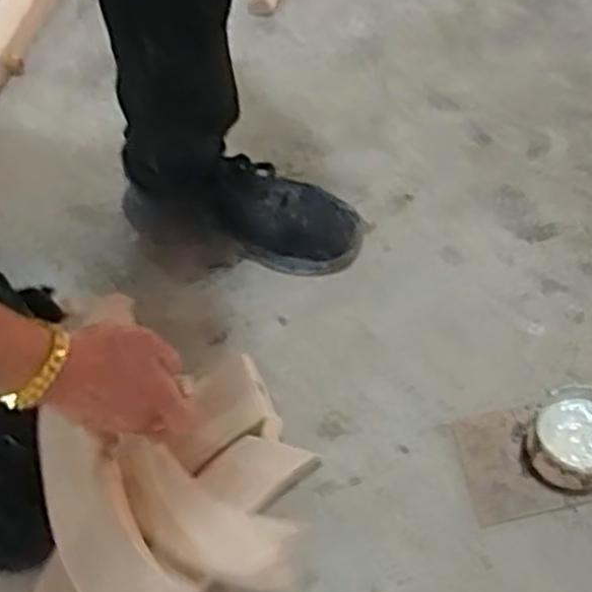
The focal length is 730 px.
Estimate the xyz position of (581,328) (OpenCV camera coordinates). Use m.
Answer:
(0.279, 0.031, 0.693)

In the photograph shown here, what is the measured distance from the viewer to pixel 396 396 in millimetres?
686

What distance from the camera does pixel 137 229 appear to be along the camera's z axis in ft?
2.75

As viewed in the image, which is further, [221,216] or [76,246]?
[76,246]

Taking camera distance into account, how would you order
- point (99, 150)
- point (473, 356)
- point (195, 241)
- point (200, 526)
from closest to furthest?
1. point (200, 526)
2. point (473, 356)
3. point (195, 241)
4. point (99, 150)

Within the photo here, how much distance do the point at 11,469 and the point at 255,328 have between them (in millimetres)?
258

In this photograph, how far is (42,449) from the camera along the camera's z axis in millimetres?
623

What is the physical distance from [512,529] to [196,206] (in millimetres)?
429

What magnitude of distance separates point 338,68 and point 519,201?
0.30 meters

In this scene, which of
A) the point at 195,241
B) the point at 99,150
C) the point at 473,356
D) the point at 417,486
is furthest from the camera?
the point at 99,150

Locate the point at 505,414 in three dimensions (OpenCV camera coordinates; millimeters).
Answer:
(194, 110, 656)

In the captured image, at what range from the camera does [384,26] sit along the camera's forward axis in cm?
98.4

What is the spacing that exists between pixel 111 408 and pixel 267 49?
2.030 feet

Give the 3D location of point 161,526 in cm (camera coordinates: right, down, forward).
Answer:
(-10.7, 18.6, 58.8)

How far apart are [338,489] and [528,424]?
18.3cm

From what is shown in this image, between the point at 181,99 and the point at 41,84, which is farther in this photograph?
the point at 41,84

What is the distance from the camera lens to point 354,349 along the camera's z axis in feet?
2.35

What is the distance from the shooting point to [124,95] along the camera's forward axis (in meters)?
0.69

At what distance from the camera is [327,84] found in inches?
37.20

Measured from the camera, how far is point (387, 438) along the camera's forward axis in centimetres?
66.5

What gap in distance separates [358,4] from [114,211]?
429 millimetres

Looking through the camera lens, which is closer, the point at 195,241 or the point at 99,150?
the point at 195,241

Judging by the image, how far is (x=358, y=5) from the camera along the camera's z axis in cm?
101.6
